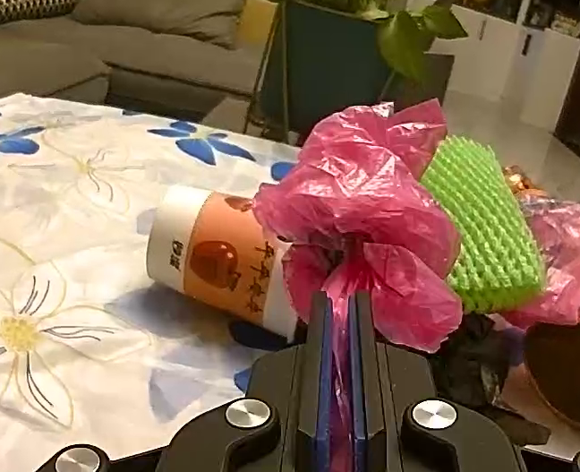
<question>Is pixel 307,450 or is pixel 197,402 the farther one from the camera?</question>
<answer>pixel 197,402</answer>
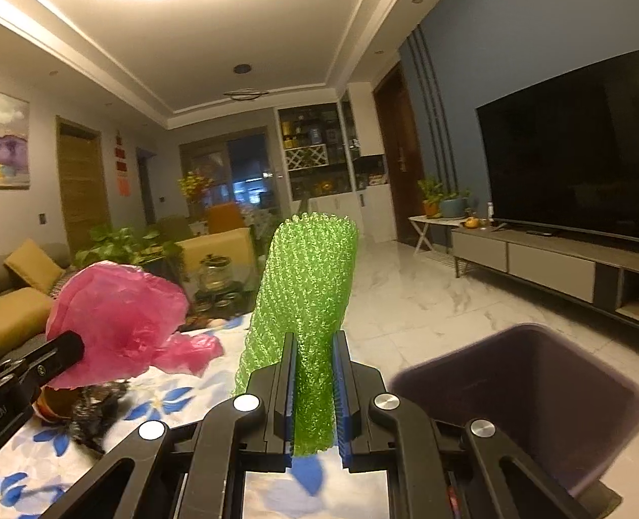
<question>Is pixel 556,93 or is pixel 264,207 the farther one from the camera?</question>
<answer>pixel 264,207</answer>
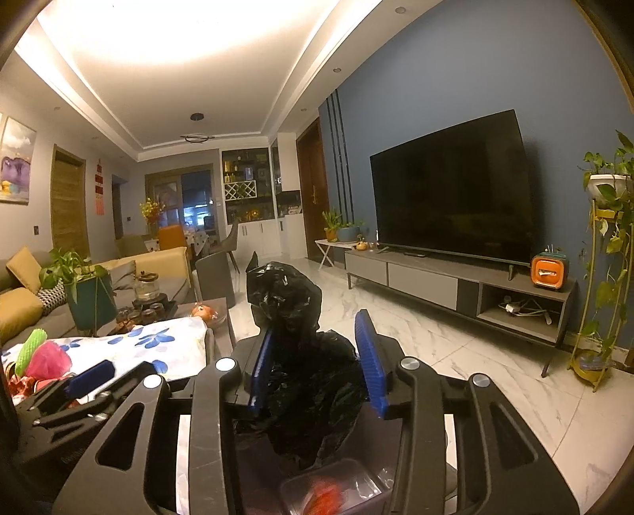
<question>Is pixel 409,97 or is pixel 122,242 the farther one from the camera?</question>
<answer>pixel 122,242</answer>
